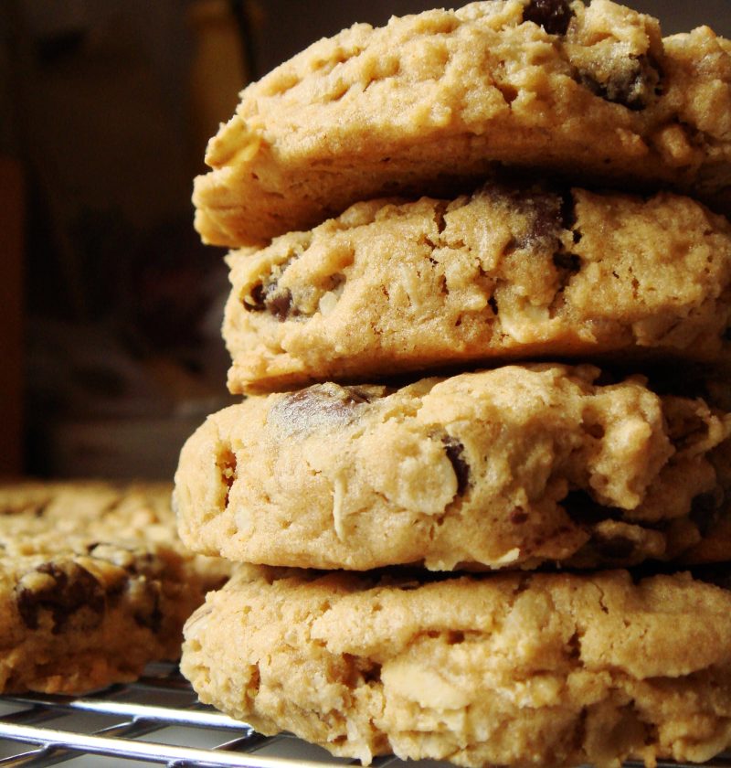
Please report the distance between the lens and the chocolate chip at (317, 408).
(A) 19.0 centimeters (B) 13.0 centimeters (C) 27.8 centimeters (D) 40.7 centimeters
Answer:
B
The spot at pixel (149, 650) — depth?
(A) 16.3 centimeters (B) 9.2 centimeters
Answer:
A
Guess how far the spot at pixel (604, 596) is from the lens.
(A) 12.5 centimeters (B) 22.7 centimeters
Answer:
A
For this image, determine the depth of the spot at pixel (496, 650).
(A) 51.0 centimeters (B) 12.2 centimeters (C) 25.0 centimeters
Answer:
B
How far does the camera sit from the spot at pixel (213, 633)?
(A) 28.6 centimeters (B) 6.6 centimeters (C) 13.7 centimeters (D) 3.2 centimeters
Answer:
C
